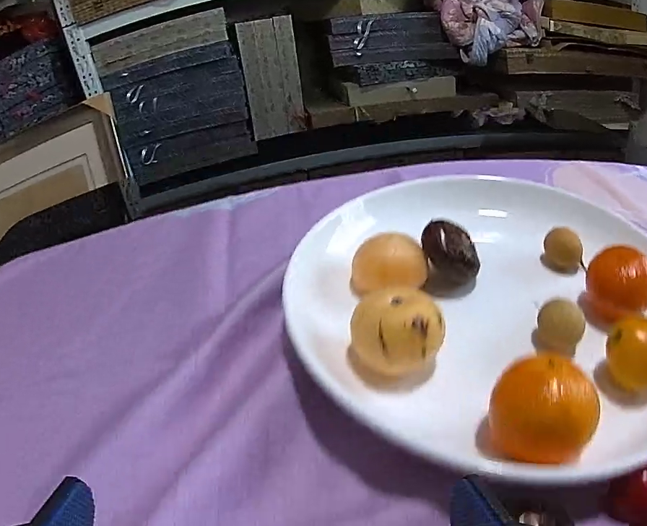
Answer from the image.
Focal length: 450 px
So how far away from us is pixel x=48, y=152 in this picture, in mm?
I'd say 1089 mm.
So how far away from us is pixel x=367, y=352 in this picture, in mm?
I'd say 202 mm.
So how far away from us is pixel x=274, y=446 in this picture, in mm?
I'd say 192 mm.
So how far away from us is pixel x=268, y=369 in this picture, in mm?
I'd say 233 mm.
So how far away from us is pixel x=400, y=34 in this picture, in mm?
I'd say 1203 mm.
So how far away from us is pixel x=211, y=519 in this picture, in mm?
I'd say 161 mm.
